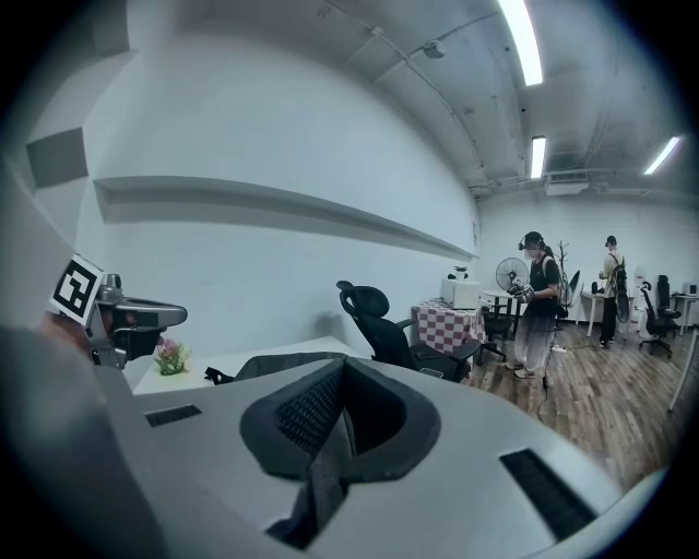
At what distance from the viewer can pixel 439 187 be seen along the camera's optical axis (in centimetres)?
182.7

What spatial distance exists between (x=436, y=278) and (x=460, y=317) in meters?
0.875

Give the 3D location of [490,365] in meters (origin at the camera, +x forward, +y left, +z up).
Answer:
(1.425, -1.666, -1.037)

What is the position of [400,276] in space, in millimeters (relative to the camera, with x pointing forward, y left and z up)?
(1512, -491, -2)

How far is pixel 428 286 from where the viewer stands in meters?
1.887

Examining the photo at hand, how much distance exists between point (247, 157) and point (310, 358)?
2.808 ft

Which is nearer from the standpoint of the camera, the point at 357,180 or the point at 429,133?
the point at 357,180

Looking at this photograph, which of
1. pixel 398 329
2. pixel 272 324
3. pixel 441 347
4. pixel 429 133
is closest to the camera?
pixel 398 329

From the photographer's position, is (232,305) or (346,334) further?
(346,334)

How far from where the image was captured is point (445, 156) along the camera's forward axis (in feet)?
6.931

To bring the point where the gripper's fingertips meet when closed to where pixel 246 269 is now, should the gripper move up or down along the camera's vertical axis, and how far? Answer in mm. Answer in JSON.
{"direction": "up", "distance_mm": 90}

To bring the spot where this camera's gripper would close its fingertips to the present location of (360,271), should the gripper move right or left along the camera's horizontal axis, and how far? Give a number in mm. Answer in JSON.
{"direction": "right", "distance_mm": 101}

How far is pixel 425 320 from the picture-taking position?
4.954 ft

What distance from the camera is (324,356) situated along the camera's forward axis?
1.447 feet

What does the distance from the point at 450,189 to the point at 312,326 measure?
2.689 m

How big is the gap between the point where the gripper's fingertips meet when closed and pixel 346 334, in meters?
1.082

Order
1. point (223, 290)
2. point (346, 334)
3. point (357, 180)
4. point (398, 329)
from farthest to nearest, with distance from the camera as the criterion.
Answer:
1. point (346, 334)
2. point (357, 180)
3. point (223, 290)
4. point (398, 329)

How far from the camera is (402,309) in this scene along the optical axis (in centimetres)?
154.4

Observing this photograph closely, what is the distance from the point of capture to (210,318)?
2.058ft

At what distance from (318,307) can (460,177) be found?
3583mm

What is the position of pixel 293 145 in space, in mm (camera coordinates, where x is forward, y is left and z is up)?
(705, 287, 685)

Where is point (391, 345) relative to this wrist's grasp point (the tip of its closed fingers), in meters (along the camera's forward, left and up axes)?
(0.529, -0.185, -0.230)

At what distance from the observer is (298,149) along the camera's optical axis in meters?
0.725

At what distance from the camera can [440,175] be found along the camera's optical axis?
6.200 feet

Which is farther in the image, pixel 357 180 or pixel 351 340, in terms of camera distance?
pixel 351 340

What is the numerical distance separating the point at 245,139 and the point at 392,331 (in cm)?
107.6

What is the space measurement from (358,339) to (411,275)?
2.832 feet
